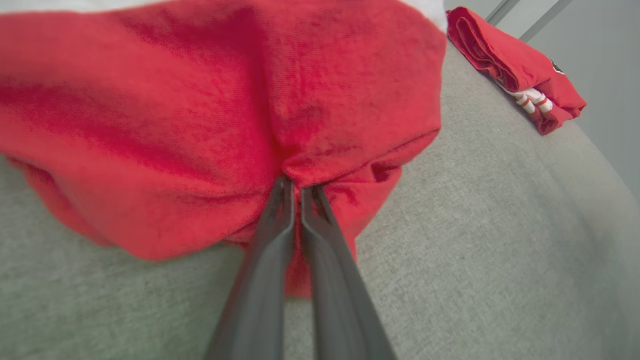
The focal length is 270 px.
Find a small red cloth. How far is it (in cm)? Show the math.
Location: (496, 52)
Edge pixels: (457, 8), (568, 119)
Apparent span = √((568 - 457)² + (119 - 8)²) = 157 px
Physical span ≈ 17.3 cm
Depth = focal length × physical span / apparent span = 270 × 17.3 / 157 = 29.8 cm
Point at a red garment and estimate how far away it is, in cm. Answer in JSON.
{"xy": [179, 157], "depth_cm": 9.1}
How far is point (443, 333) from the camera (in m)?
0.125
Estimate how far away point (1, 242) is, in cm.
8.1
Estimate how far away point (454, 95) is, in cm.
23.9
